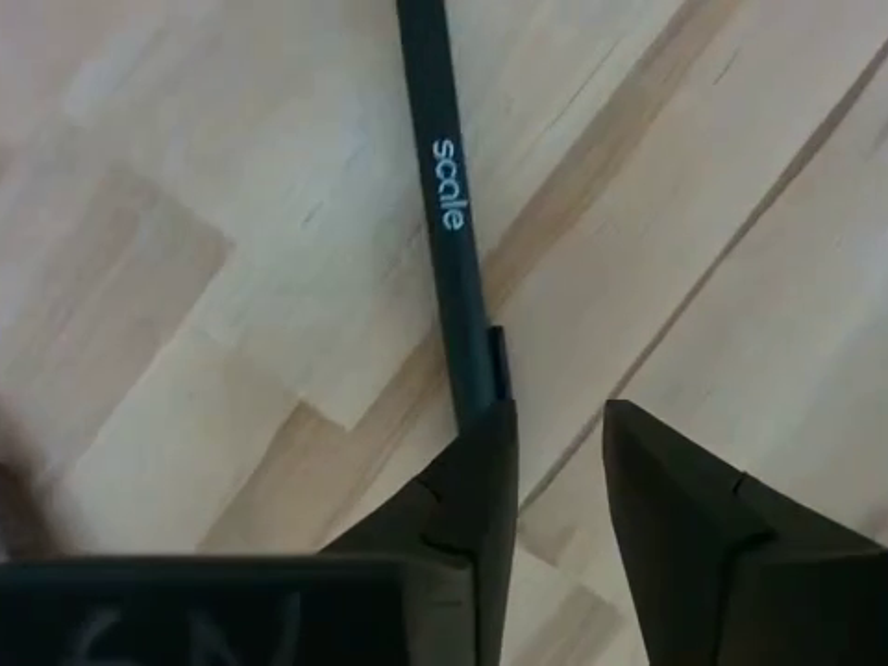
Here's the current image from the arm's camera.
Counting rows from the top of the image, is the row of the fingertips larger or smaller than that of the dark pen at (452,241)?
Larger.
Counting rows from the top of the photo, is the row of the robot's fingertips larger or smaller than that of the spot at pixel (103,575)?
Smaller.
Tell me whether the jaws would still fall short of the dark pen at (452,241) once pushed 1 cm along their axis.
Yes.
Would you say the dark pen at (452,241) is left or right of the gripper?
Left.
